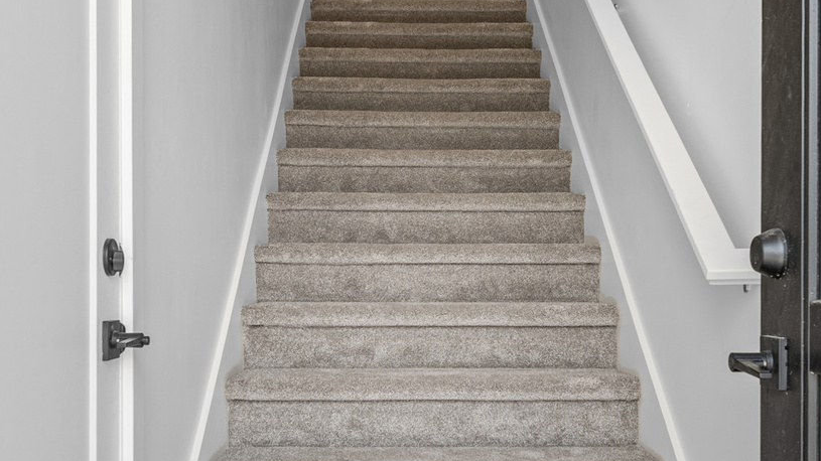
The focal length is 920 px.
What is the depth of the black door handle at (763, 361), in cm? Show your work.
Opposite edges: (728, 363), (789, 363)
True size ~ 7.5 cm
Apparent size = 789 - 728 = 61 px
Distance from the camera = focal length * true size / apparent size = 920 * 7.5 / 61 = 113.1 cm
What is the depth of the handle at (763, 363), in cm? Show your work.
Opposite edges: (728, 363), (789, 363)
True size ~ 7.5 cm
Apparent size = 789 - 728 = 61 px
Distance from the camera = focal length * true size / apparent size = 920 * 7.5 / 61 = 113.1 cm
